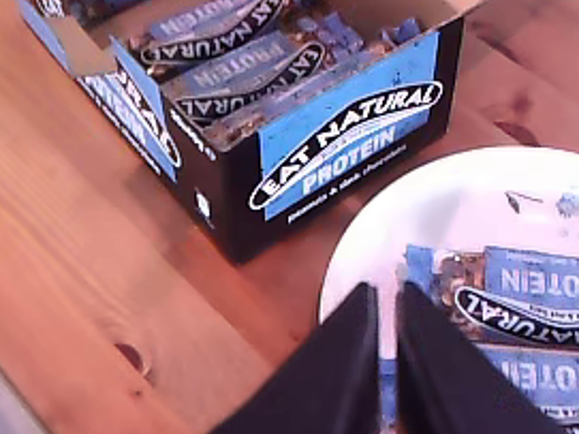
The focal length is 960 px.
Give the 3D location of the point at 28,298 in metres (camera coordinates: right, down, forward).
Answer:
(-0.121, 0.037, 0.470)

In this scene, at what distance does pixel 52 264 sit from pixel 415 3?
8.67 inches

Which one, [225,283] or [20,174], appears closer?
[225,283]

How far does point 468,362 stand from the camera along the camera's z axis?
106mm

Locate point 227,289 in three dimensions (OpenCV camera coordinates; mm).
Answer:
(-29, 34, 469)

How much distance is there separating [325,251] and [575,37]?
21.7 cm

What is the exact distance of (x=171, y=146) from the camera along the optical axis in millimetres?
455

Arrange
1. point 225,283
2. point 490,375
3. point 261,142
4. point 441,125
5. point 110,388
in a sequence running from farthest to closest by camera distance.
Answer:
point 441,125 > point 225,283 > point 110,388 > point 261,142 > point 490,375

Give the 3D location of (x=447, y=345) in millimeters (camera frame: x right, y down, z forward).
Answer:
(18, 14, 111)

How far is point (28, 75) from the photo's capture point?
1.825 feet

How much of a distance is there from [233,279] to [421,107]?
0.413 feet

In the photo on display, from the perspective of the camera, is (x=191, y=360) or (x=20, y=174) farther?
(x=20, y=174)

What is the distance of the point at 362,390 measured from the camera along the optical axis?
0.105 meters

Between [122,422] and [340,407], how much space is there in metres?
0.351

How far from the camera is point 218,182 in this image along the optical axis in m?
0.421

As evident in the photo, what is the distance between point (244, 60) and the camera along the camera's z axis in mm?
525

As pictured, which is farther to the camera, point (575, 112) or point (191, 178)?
point (575, 112)

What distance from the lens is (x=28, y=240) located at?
489 mm

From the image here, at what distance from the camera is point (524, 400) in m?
0.098

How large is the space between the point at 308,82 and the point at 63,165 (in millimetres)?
135

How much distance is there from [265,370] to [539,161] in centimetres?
16.5

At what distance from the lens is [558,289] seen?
1.402ft

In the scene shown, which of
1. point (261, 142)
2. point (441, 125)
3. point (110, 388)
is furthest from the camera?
point (441, 125)
